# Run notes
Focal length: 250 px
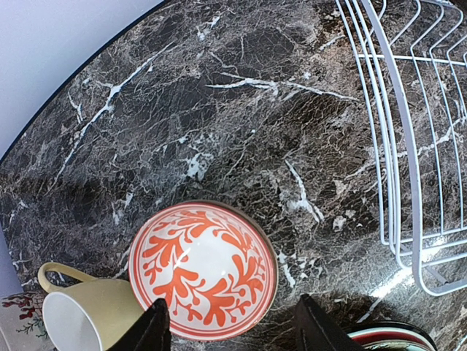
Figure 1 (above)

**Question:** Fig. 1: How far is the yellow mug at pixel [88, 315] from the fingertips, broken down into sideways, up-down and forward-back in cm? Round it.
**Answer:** 12 left, 9 down and 4 forward

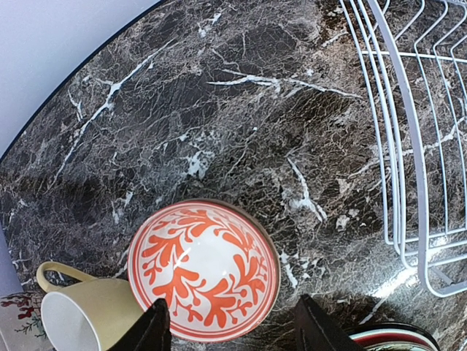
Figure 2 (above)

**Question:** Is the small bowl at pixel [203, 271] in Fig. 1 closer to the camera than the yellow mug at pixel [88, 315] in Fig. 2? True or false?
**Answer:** false

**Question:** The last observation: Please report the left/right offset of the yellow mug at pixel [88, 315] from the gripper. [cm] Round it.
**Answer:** 12 left

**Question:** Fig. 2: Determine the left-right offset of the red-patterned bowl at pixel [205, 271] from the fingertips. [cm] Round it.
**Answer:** 2 left

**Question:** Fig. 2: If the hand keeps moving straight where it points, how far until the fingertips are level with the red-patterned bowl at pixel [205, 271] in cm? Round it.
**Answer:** 10

